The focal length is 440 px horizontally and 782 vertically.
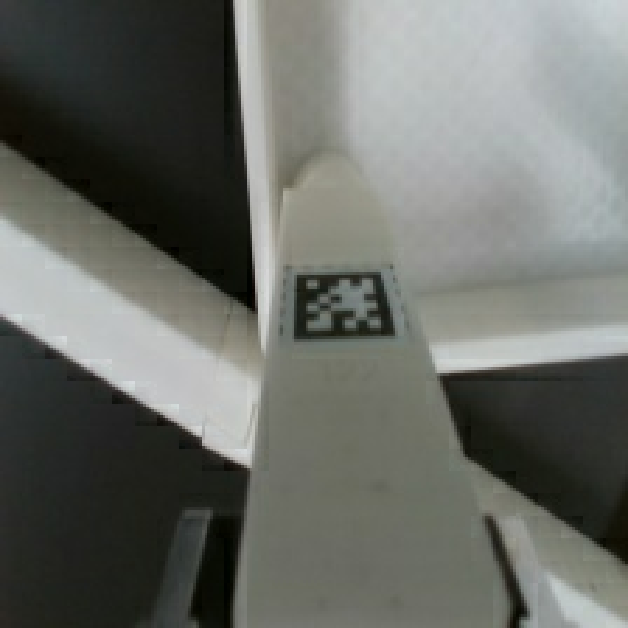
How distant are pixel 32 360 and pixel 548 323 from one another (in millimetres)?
208

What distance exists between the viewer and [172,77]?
6.29 inches

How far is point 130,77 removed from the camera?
16.0cm

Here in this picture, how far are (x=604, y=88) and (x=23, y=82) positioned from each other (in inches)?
8.23

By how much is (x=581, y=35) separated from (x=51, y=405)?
22.3 centimetres

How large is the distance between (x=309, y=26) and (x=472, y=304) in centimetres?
8.5

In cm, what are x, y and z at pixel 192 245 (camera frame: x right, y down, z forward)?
(-5.0, -1.4, 17.4)

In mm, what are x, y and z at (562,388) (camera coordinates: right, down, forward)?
(104, 19, 189)

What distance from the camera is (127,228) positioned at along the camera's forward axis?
173mm

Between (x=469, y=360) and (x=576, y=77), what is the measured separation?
6.8 cm

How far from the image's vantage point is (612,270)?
175 millimetres

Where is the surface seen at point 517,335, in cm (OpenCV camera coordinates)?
(7.4, 0.5, 16.6)

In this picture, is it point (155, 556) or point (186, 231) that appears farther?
point (155, 556)

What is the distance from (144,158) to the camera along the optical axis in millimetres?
167

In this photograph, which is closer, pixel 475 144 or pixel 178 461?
pixel 475 144

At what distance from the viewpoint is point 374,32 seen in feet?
0.507

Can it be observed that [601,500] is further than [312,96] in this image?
Yes

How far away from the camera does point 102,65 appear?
159 millimetres

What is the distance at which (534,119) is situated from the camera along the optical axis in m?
0.162

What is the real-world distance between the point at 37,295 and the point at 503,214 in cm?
16.6

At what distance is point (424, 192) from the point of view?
168 mm
